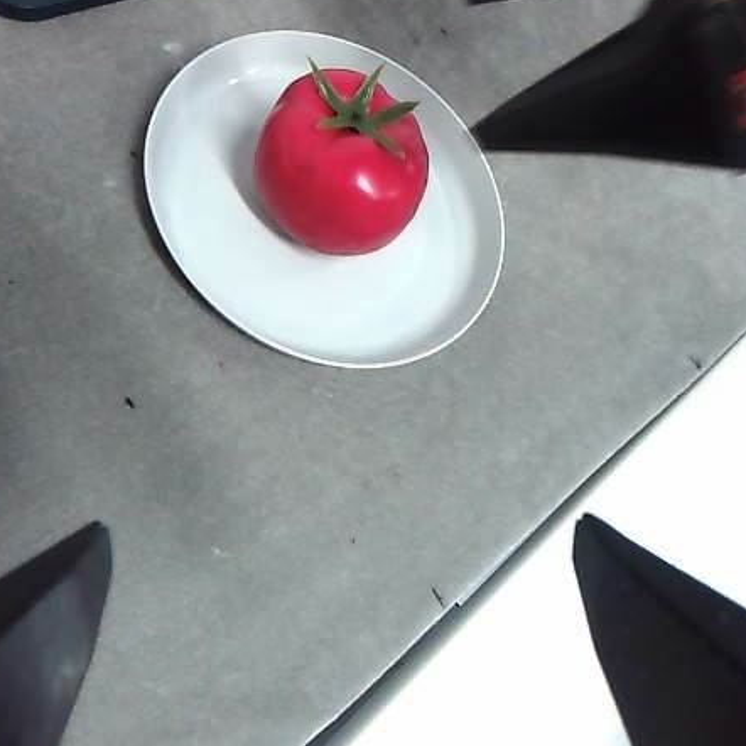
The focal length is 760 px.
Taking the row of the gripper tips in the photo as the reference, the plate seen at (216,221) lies above it.
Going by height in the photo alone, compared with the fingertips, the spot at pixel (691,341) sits higher.
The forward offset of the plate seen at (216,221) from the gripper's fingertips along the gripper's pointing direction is 26.0 centimeters.
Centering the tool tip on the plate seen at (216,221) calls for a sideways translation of 6.2 centimeters to the left.
